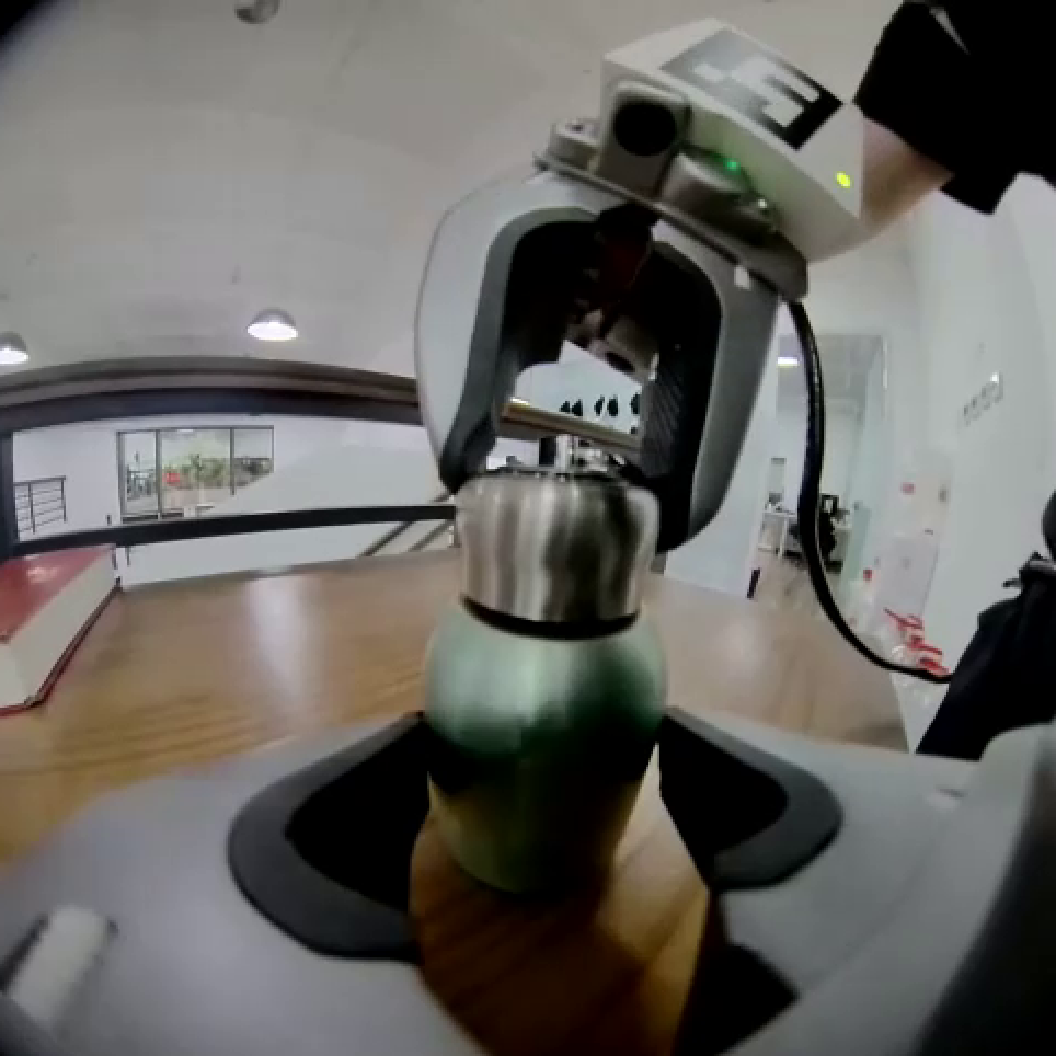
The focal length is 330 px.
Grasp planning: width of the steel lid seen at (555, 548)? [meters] 0.04 m
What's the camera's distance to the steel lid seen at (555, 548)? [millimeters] 65 mm
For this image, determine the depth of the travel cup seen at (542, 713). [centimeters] 7 cm
